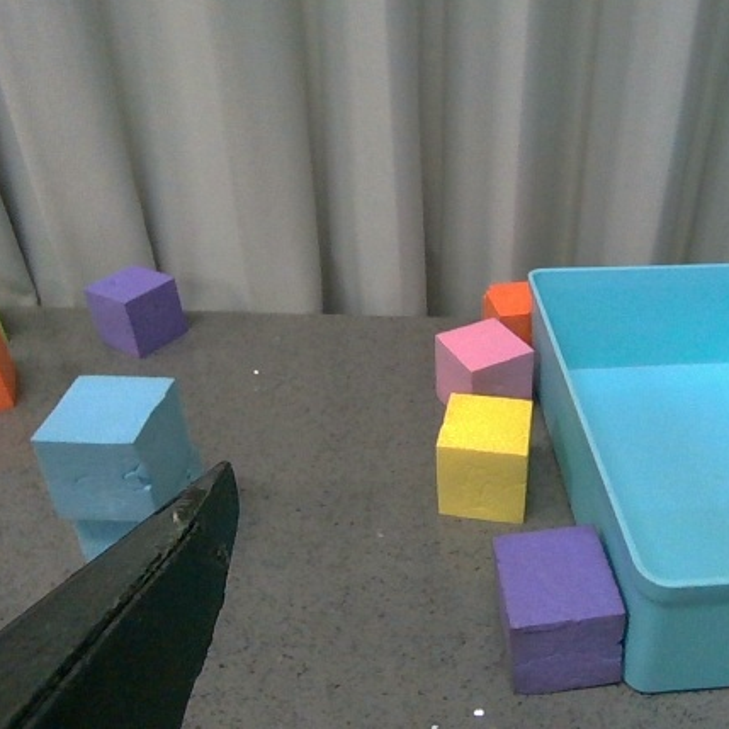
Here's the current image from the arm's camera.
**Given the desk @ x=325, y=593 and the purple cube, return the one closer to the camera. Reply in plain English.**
The nearer one is the purple cube.

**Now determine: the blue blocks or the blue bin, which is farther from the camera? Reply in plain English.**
The more distant is the blue bin.

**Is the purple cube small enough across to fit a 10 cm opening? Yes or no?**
yes

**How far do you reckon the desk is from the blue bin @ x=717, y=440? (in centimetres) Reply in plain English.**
Around 32.0 cm, point to point.

